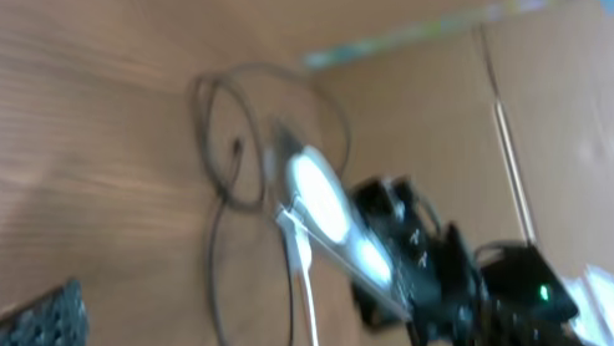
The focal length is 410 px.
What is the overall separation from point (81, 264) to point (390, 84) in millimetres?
936

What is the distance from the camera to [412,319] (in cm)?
31.2

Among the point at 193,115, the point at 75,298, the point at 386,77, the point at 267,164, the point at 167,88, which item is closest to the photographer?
the point at 75,298

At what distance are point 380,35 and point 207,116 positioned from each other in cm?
69.0

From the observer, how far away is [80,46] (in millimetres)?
309

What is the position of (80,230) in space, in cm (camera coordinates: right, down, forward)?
(-16.0, 4.1, 27.5)

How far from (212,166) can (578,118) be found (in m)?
0.886

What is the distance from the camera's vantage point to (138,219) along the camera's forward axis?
336mm

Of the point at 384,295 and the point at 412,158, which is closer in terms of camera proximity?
the point at 384,295

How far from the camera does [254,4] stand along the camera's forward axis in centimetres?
76.5

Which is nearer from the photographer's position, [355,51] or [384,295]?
[384,295]

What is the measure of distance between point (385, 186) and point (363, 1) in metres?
0.614

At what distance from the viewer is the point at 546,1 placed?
0.989m

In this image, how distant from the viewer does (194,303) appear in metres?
0.391

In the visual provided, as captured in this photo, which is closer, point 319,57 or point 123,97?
point 123,97

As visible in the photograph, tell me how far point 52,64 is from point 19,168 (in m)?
0.086

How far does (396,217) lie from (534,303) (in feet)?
0.430

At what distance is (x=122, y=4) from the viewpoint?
371 millimetres

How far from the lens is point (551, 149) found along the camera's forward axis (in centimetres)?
96.8

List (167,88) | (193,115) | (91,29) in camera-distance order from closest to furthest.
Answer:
(91,29), (167,88), (193,115)

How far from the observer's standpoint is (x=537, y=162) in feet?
3.195

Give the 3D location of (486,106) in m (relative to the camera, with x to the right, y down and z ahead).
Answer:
(0.436, -0.163, 1.010)

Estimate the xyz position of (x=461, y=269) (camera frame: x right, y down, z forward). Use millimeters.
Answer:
(117, 73, 316)
